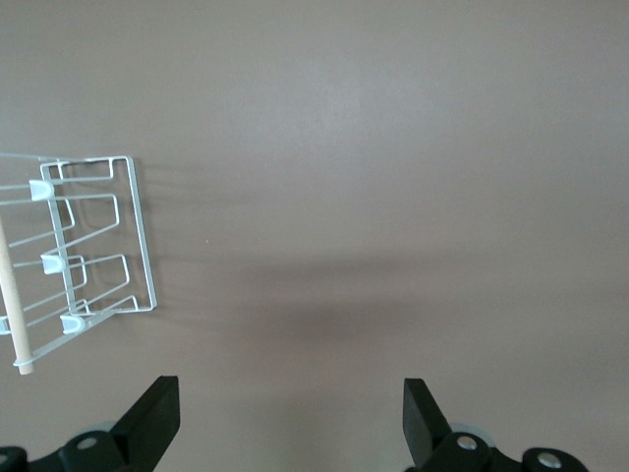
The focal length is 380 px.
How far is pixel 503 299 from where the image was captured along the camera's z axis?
54.3cm

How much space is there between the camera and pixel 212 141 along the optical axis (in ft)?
1.740

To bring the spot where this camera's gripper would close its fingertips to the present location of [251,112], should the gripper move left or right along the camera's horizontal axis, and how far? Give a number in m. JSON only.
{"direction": "left", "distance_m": 0.081}

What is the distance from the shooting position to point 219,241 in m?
0.555

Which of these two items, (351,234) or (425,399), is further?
(351,234)

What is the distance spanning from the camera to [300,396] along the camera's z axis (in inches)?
23.27

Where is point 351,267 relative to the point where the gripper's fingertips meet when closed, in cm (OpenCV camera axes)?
(5.9, -2.2, 38.5)

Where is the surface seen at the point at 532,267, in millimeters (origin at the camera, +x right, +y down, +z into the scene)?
(302, 39, 533)

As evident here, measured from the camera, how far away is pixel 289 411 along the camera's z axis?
597mm

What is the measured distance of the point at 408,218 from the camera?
532mm

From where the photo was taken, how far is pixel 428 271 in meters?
0.543

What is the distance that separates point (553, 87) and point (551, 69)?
0.073 feet

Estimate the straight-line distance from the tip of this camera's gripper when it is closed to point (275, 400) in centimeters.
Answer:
47.3

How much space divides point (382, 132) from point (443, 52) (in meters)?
0.126

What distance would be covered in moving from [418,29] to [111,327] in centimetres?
61.8

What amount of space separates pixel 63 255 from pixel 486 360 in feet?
2.138

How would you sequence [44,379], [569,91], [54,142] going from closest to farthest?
[569,91]
[54,142]
[44,379]

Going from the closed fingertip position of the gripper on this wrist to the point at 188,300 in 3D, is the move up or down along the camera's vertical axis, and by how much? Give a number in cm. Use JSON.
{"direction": "down", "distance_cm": 2.9}

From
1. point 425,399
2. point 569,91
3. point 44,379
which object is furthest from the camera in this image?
point 44,379

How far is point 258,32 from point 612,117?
1.560ft

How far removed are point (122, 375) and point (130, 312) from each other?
0.359 feet

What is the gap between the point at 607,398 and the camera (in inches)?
21.99

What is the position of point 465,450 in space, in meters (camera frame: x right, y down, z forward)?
(0.039, 0.056, 0.100)

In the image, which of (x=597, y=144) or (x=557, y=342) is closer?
(x=597, y=144)

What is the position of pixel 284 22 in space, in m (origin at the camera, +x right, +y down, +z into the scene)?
(-0.043, -0.286, 0.497)

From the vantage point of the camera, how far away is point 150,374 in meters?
0.600

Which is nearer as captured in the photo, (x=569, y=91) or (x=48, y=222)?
(x=569, y=91)
